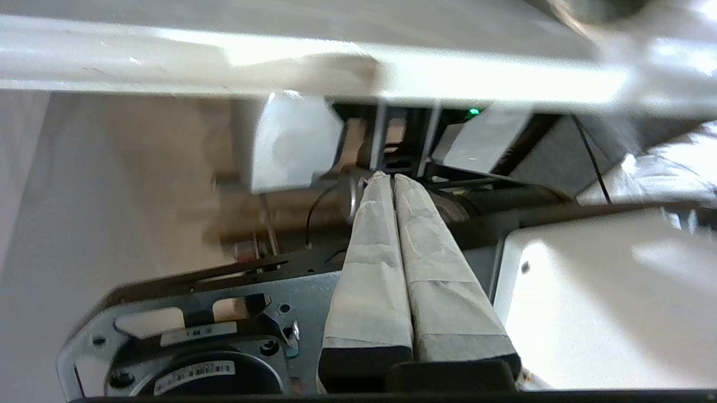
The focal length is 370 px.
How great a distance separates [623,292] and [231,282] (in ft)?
0.918

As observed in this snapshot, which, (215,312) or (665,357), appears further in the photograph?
(665,357)

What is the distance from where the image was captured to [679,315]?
25.1 centimetres

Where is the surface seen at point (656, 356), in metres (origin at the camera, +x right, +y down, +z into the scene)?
(0.207, 0.108, 0.254)

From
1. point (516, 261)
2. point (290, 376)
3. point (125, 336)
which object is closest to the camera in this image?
point (125, 336)

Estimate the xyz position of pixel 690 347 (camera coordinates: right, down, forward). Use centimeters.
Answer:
(22.3, 9.8, 24.6)

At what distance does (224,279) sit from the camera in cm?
22.3

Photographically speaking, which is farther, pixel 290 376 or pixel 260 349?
pixel 290 376

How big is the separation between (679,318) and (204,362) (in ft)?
1.026

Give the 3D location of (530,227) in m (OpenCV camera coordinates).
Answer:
(0.145, 0.021, 0.314)

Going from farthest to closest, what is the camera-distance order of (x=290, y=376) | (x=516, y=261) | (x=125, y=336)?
(x=516, y=261) → (x=290, y=376) → (x=125, y=336)

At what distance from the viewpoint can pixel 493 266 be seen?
0.314 m

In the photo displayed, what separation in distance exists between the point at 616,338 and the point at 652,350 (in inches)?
0.84

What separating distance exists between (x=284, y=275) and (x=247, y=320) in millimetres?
35

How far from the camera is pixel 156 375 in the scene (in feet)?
0.634

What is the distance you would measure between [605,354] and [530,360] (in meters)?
0.056

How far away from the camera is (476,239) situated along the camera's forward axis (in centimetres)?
30.6

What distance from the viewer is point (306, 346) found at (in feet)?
0.814

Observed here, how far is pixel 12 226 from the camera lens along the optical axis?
47.3cm

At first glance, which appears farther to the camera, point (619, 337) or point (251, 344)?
point (619, 337)

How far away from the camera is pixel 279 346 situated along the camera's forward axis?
0.732 ft

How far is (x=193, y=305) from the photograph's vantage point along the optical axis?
21.1 cm

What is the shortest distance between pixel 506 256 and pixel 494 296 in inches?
1.48
